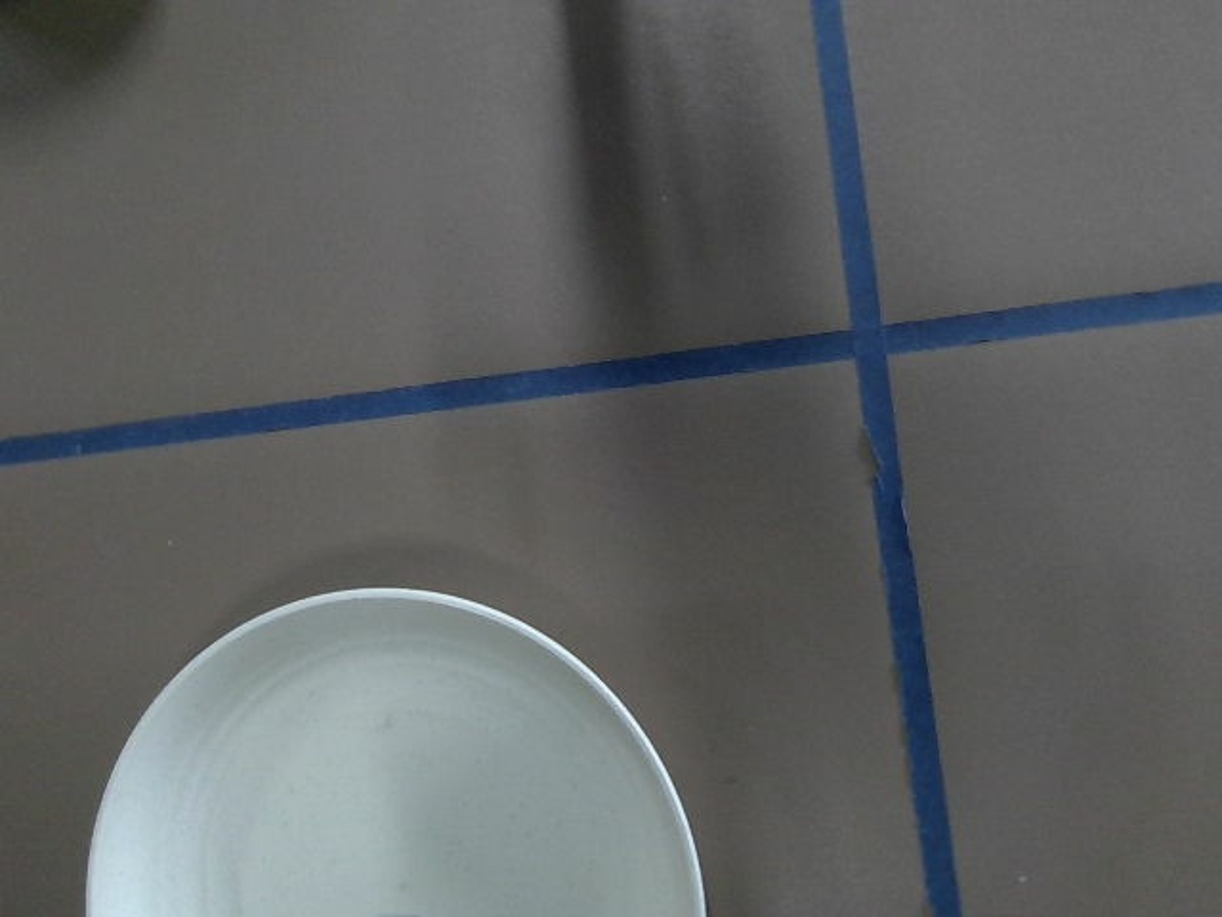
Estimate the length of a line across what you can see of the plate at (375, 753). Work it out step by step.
True span ≈ 17.7 cm
Edges: (123, 752), (653, 752)
Span in pixels = 653 - 123 = 530 px
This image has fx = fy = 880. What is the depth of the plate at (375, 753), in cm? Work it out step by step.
Distance = focal length · true span / span in pixels = 880 · 17.7 / 530 = 29.4 cm
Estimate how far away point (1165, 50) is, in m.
0.29
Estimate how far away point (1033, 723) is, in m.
0.28
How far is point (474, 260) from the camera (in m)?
0.32
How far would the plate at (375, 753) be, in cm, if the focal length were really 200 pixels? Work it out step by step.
Distance = focal length · true span / span in pixels = 200 · 17.7 / 530 = 6.7 cm
